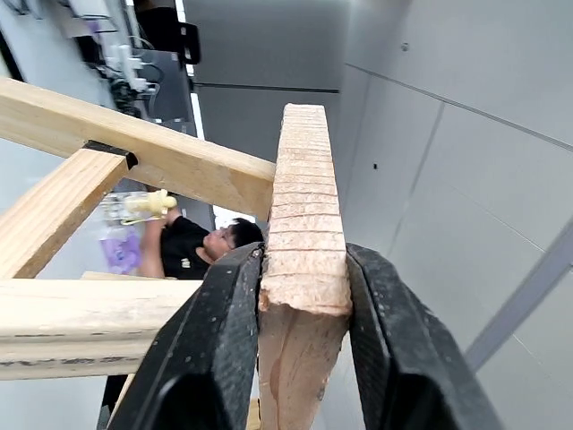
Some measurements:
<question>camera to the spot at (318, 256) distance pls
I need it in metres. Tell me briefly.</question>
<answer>Close to 0.089 meters.</answer>
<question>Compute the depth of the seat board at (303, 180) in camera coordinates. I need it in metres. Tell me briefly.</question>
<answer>Roughly 0.123 meters from the viewpoint.</answer>
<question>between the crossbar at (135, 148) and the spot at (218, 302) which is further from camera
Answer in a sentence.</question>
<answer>It would be the crossbar at (135, 148).</answer>
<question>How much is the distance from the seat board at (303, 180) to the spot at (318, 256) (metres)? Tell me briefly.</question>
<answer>Somewhere around 0.046 meters.</answer>
